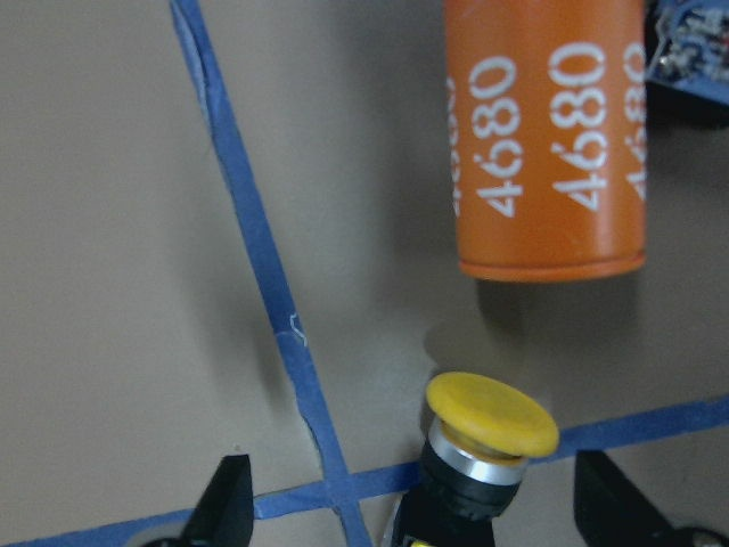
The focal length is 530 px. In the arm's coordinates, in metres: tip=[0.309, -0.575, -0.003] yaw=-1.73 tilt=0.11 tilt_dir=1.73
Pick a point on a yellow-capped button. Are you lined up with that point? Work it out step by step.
Yellow-capped button: pixel (480, 407)
Going straight down, the gripper lands at: (410, 440)
Gap right in the picture ≈ 0.020 m
Gap up in the picture ≈ 0.023 m
Picture right, in the arm's axes = (cos(yaw), sin(yaw)) = (cos(-1.73), sin(-1.73)) = (-0.159, -0.987)
Picture up, in the arm's axes = (-sin(yaw), cos(yaw)) = (0.987, -0.159)
Move = gap right · picture right + gap up · picture up = 0.020 · (-0.159, -0.987) + 0.023 · (0.987, -0.159) = (0.020, -0.023) m
New position = tip + move = (0.309, -0.575) + (0.020, -0.023) = (0.329, -0.598) m
Distance to move = √(0.020² + (-0.023)²) = 0.030 m
Lined up (within 0.02 m)? 0.030 ≥ 0.02, so no
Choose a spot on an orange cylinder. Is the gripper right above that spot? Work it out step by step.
Orange cylinder: pixel (545, 82)
Going straight down, the gripper lands at: (410, 440)
Gap right in the picture ≈ 0.030 m
Gap up in the picture ≈ 0.104 m
Picture right, in the arm's axes = (cos(yaw), sin(yaw)) = (cos(-1.73), sin(-1.73)) = (-0.159, -0.987)
Picture up, in the arm's axes = (-sin(yaw), cos(yaw)) = (0.987, -0.159)
Move = gap right · picture right + gap up · picture up = 0.030 · (-0.159, -0.987) + 0.104 · (0.987, -0.159) = (0.098, -0.046) m
New position = tip + move = (0.309, -0.575) + (0.098, -0.046) = (0.407, -0.621) m
Distance to move = √(0.098² + (-0.046)²) = 0.108 m
Lined up (within 0.02 m)? 0.108 ≥ 0.02, so no
